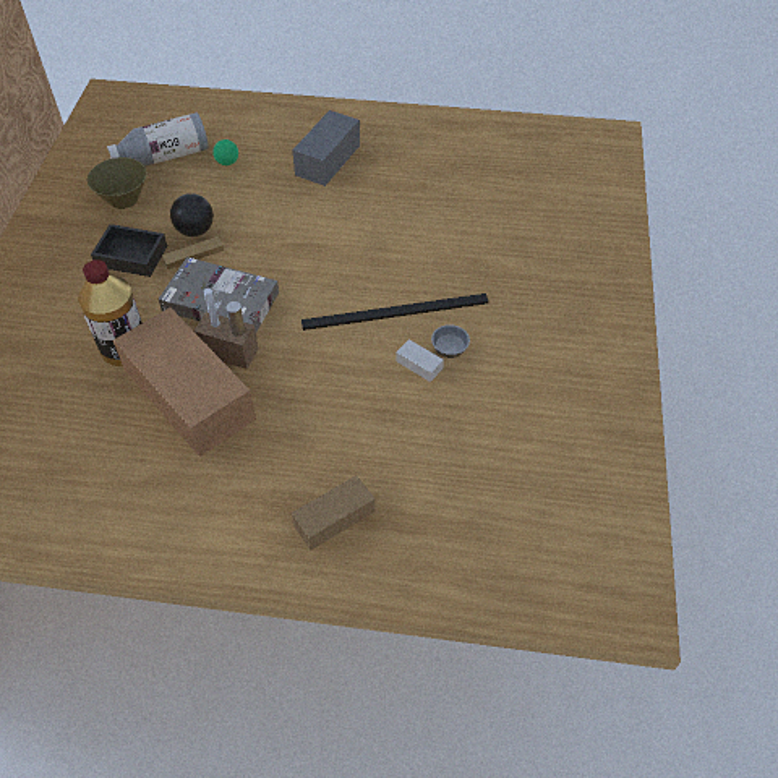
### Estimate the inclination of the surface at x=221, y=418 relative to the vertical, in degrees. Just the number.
1

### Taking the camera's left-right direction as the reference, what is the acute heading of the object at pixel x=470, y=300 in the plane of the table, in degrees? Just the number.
11

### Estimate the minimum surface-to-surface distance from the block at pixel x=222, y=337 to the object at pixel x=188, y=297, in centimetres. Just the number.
1.8

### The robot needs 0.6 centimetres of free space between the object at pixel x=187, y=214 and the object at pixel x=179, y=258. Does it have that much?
Yes.

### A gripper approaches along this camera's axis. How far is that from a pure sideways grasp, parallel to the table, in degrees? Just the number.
53

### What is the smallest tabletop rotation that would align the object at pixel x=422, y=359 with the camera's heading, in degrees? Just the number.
53

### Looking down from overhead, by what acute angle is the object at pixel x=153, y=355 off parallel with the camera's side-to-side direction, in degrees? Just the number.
49

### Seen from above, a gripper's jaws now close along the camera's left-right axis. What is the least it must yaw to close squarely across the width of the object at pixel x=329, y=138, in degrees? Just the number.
27

